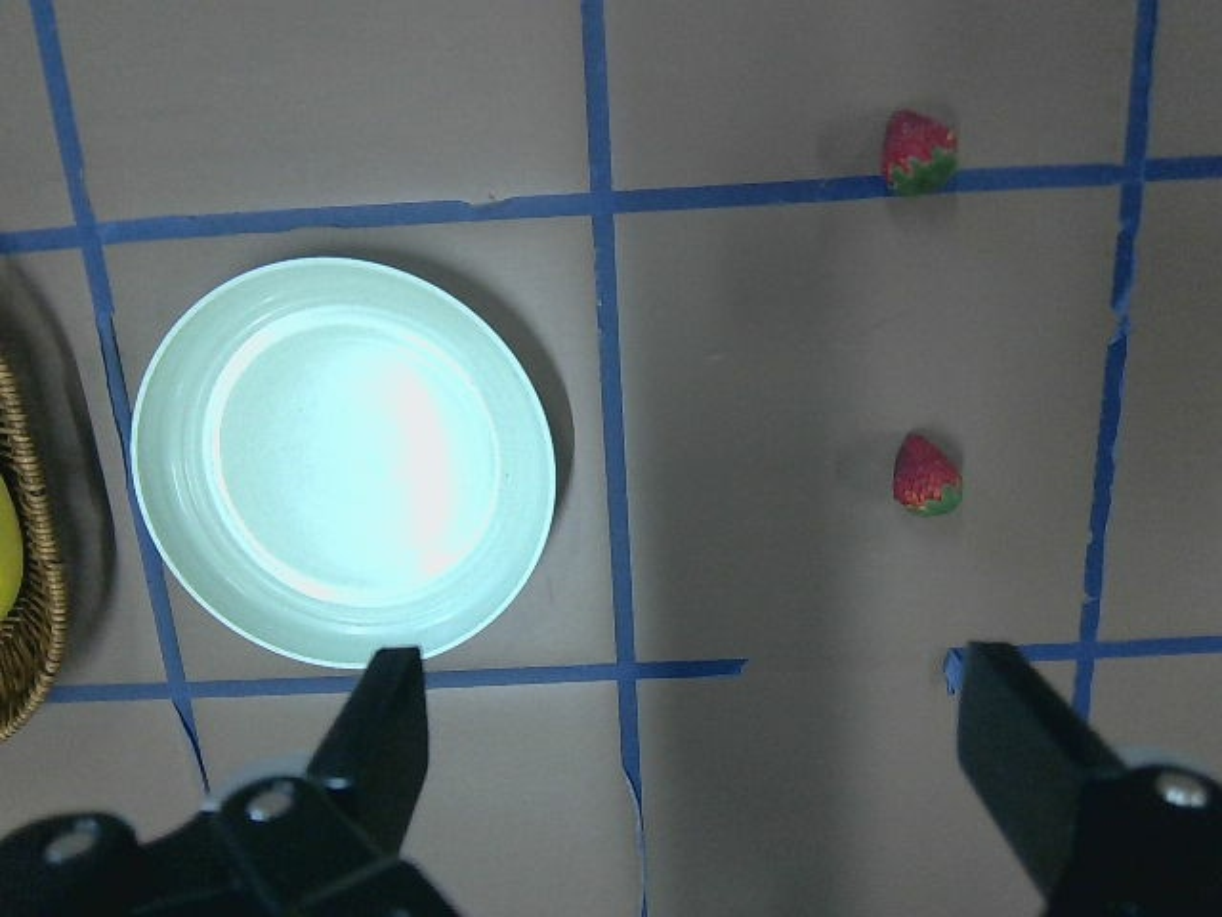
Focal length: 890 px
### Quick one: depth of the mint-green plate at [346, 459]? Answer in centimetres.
The mint-green plate at [346, 459] sits about 43.4 cm away.

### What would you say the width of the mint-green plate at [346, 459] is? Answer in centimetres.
Close to 19.7 cm.

